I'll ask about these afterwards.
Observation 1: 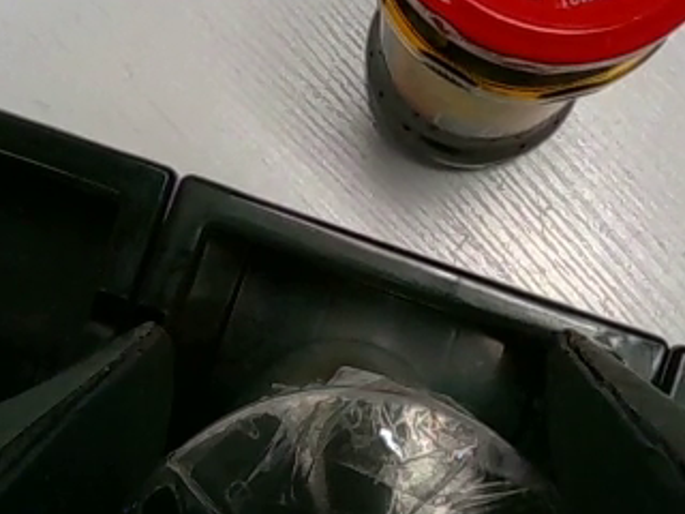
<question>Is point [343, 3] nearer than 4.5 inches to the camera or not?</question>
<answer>no</answer>
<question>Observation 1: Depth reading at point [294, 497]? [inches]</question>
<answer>4.1</answer>
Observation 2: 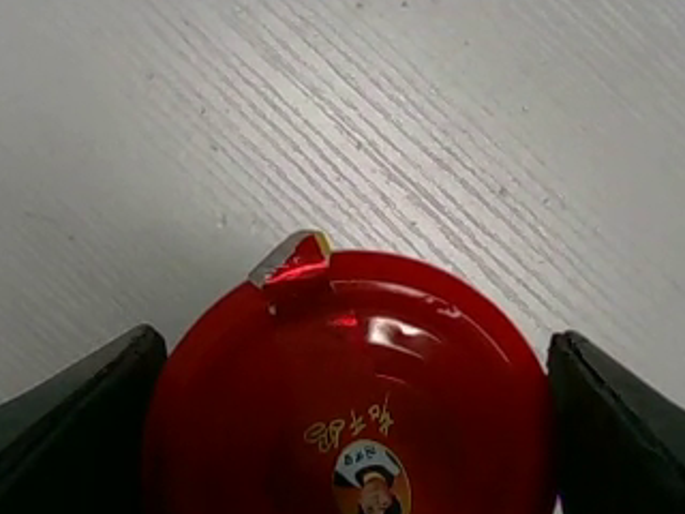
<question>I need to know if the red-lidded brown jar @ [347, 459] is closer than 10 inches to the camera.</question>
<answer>yes</answer>
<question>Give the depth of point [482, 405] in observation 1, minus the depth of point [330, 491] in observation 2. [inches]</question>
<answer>5.2</answer>
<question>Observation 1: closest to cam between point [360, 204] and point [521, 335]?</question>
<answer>point [521, 335]</answer>
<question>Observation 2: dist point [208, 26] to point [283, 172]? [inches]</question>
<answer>2.0</answer>
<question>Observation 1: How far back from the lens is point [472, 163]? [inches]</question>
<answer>10.3</answer>
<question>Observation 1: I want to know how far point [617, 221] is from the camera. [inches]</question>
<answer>10.6</answer>
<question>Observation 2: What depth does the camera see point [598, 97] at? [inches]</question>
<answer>10.5</answer>
